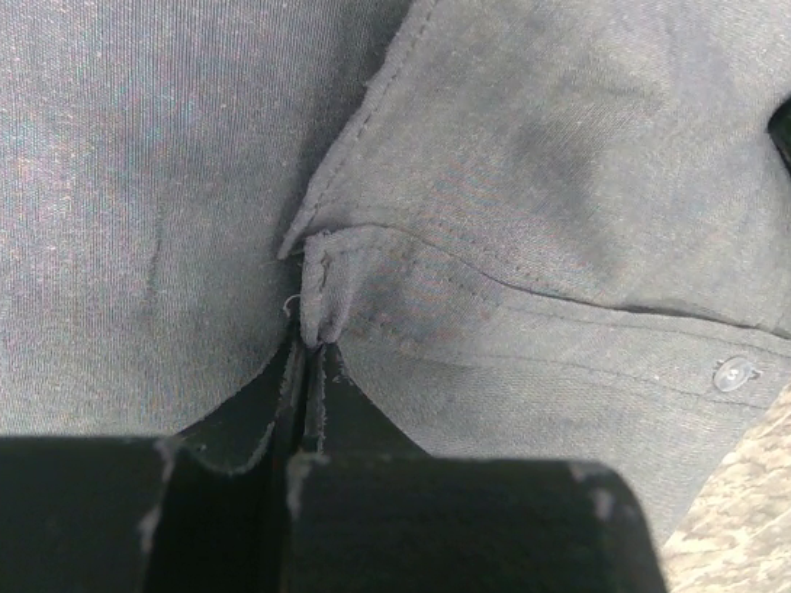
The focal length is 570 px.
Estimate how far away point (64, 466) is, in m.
0.033
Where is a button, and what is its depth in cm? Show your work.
Pixel: (733, 373)
Opposite edges: (714, 385), (751, 363)
Apparent size = √((751 − 714)² + (385 − 363)²) = 43 px
Physical size ≈ 1.4 cm
Depth = focal length × physical size ÷ apparent size = 570 × 1.4 ÷ 43 = 18.6 cm
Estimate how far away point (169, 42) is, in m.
0.116
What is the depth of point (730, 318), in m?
0.181
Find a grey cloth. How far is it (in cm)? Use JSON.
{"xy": [549, 222], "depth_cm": 15.3}
